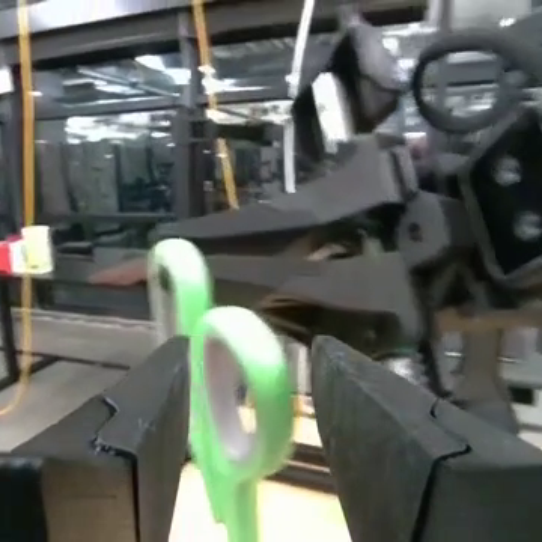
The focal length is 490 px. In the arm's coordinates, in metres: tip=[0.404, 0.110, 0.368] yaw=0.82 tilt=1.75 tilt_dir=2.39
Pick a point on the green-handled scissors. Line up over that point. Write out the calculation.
Green-handled scissors: pixel (235, 344)
Where the gripper would land: (252, 360)
Offset right in the image: about -0.004 m
Offset up in the image: about -0.003 m
Image right, in the arm's axes = (cos(yaw), sin(yaw)) = (cos(0.82), sin(0.82)) = (0.682, 0.731)
Image up, in the arm's axes = (-sin(yaw), cos(yaw)) = (-0.731, 0.682)
Move = offset right * image right + offset up * image up = -0.004 * (0.682, 0.731) + (-0.003) * (-0.731, 0.682) = (-0.001, -0.005) m
Target = tip + move = (0.404, 0.110) + (-0.001, -0.005) = (0.403, 0.105) m
Length of the move = sqrt((-0.001)^2 + (-0.005)^2) = 0.005 m
Lined up before the move (within 0.02 m)? 0.005 < 0.02, so yes
